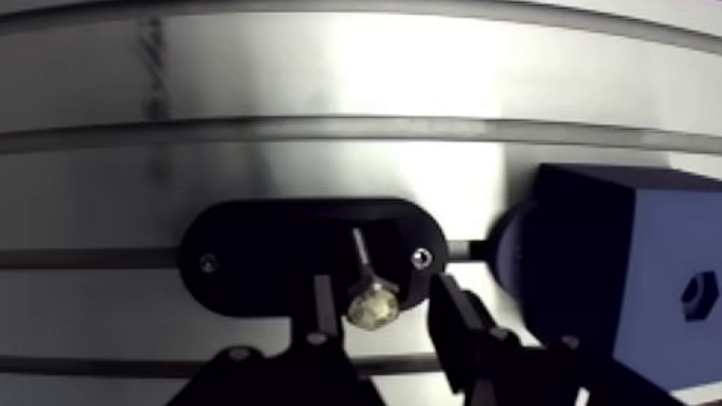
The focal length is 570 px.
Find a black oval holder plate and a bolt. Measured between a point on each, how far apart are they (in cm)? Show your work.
Black oval holder plate: at (262, 242), depth ≈ 21.1 cm
Bolt: at (421, 257), depth ≈ 21.6 cm
Offset in the image plane ≈ 6.2 cm
Depth offset = 21.6 - 21.1 = 0.5 cm
Distance = √(offset in the image plane² + depth offset²) = √(6.2² + 0.5²) = 6.2 cm
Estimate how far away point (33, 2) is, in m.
0.197
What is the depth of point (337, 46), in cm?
20.5
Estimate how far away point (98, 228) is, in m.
0.220
